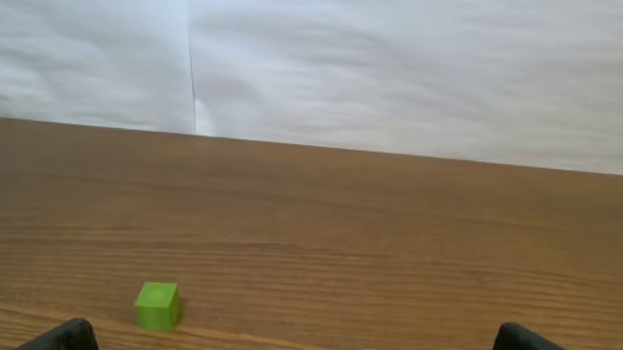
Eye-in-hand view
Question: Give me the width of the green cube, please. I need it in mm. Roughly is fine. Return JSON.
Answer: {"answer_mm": 32}

